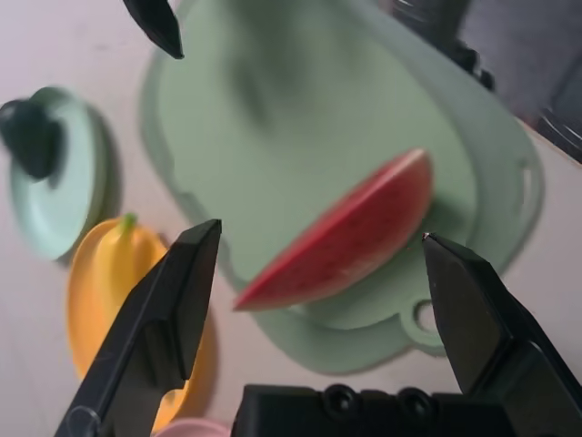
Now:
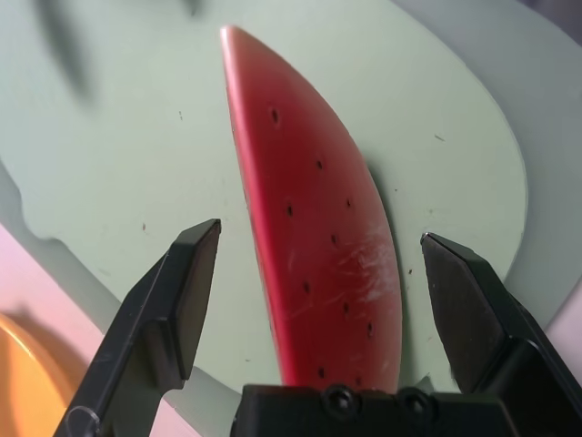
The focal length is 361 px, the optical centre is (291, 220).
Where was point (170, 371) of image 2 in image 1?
on the gripper
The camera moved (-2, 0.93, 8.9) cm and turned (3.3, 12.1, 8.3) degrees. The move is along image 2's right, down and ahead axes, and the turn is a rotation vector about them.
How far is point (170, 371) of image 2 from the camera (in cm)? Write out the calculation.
Match in image 1: it moves with the camera, so can't triangulate
Depth by eye ≈ 8.5 cm
